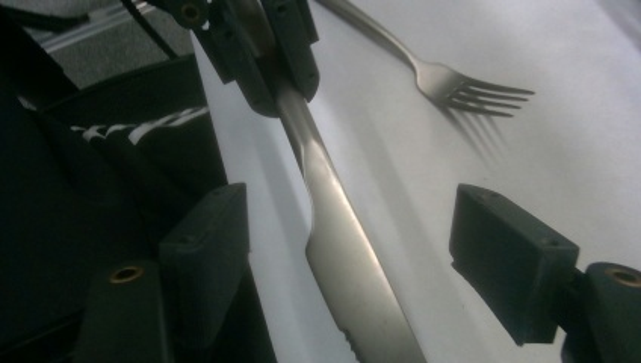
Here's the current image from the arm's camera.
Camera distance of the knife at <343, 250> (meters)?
Roughly 0.11 meters.
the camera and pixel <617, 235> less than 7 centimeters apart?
nope
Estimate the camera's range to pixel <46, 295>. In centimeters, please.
Approximately 18 centimeters.
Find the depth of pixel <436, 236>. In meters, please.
0.16 meters from the camera.
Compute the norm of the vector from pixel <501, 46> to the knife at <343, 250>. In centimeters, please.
Close to 17 centimeters.
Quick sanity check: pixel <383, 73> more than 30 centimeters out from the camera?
nope
